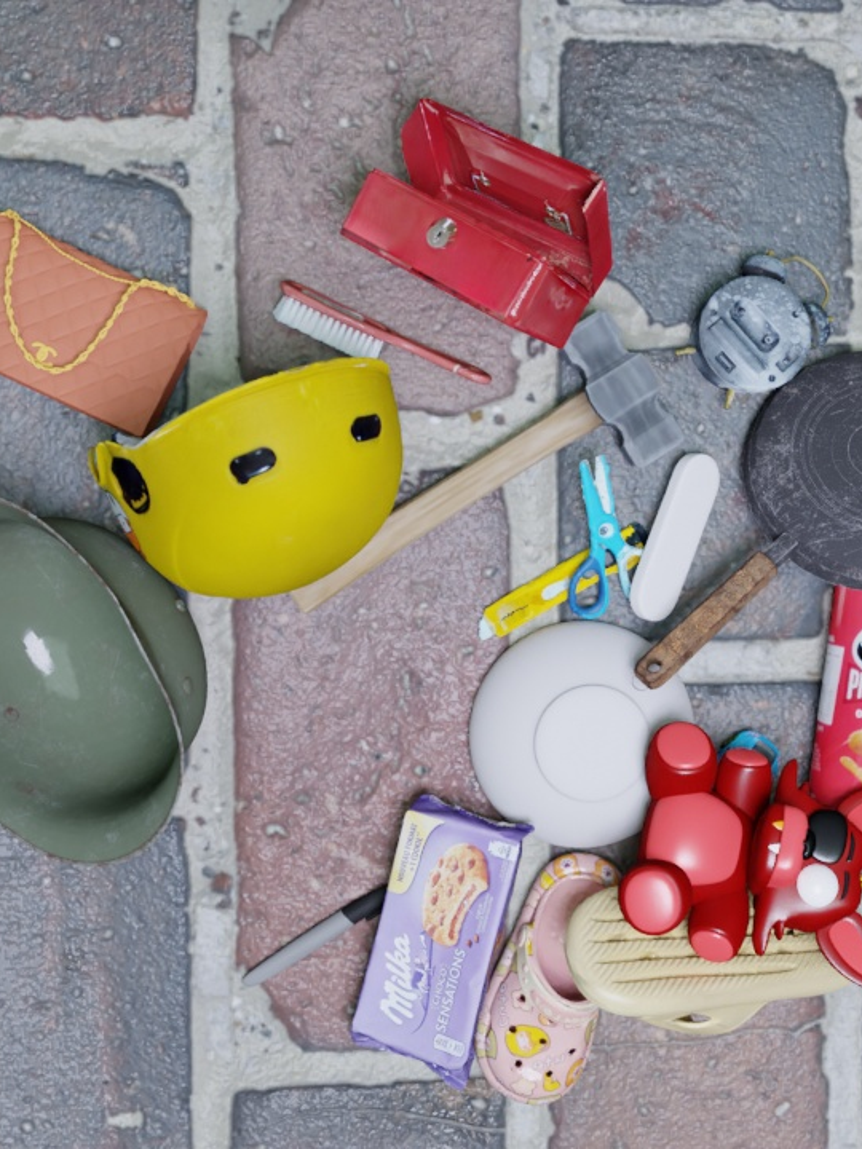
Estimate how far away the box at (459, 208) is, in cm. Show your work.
Opposite edges: (368, 172), (593, 294)
Physical size parallel to the image plane: about 18.3 cm
Size in pixels = sqrt((593 - 368)^2 + (294 - 172)^2) = 256 px
Focal length: about 1460 px
Depth = focal length * physical size / size in pixels = 1460 * 18.3 / 256 = 104.4 cm
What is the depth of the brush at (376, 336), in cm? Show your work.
Opposite edges: (280, 284), (489, 384)
Physical size parallel to the image plane: about 17.5 cm
Size in pixels = sqrt((489 - 280)^2 + (384 - 284)^2) = 232 px
Depth = focal length * physical size / size in pixels = 1460 * 17.5 / 232 = 110.1 cm
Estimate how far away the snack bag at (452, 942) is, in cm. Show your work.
Opposite edges: (471, 813), (409, 1058)
Physical size parallel to the image plane: about 19.0 cm
Size in pixels = sqrt((471 - 409)^2 + (1058 - 813)^2) = 253 px
Depth = focal length * physical size / size in pixels = 1460 * 19.0 / 253 = 109.6 cm
